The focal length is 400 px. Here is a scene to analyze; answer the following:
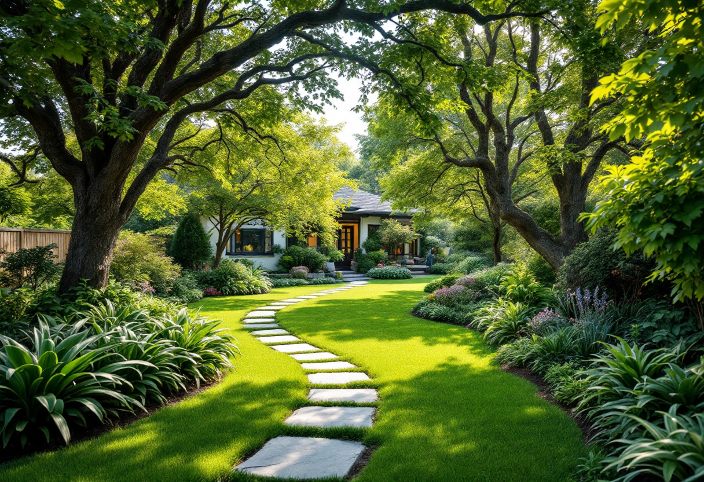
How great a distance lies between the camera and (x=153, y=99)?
191 inches

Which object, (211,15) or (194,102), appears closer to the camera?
(211,15)

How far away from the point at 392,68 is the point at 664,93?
19.1ft

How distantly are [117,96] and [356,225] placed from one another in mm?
19425

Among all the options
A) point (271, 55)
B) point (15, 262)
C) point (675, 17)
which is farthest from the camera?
point (271, 55)

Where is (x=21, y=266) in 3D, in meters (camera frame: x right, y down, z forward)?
(-5.66, 0.44, 6.89)

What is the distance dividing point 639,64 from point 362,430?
3181 millimetres

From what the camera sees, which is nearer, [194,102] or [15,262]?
[15,262]

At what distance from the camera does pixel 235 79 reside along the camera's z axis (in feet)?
32.0

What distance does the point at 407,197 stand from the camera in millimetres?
13812

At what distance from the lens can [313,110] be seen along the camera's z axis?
8.96 meters

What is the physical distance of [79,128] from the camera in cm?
610

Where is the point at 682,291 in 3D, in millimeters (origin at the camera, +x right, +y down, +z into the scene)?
(2180, 334, 2658)

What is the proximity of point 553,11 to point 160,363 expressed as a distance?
7640mm

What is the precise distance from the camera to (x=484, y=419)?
3.63m

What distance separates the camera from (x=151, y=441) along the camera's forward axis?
3.21 m

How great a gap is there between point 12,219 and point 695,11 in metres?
22.0

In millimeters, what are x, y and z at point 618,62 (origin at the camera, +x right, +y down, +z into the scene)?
(4235, -2834, 6410)

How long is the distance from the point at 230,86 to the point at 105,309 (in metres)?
6.17

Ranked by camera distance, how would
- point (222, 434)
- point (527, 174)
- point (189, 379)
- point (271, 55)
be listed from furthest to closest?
1. point (527, 174)
2. point (271, 55)
3. point (189, 379)
4. point (222, 434)

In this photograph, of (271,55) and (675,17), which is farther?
(271,55)

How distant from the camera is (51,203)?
1279 centimetres

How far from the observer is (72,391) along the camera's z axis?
3.37 m
